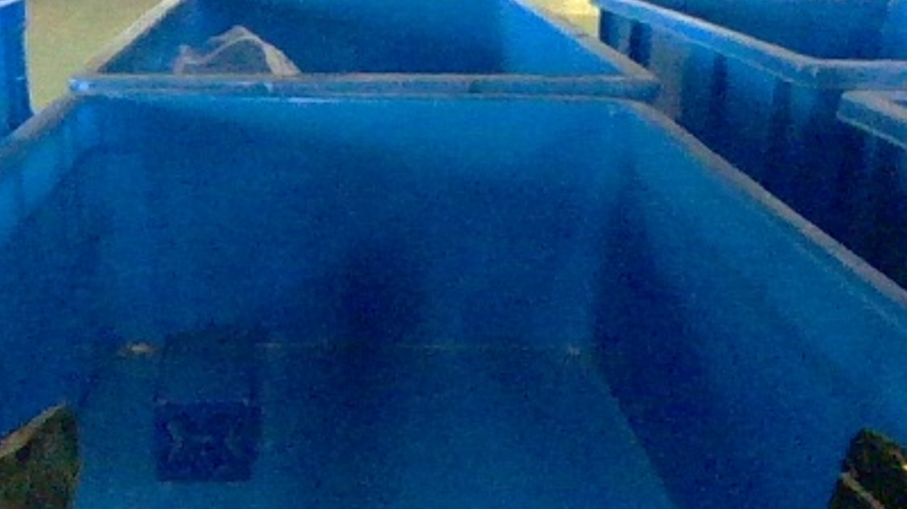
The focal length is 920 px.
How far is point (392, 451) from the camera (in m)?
0.471
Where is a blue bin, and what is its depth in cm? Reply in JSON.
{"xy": [514, 44], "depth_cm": 87.9}
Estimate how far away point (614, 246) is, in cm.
50.4
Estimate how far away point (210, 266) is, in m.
0.538
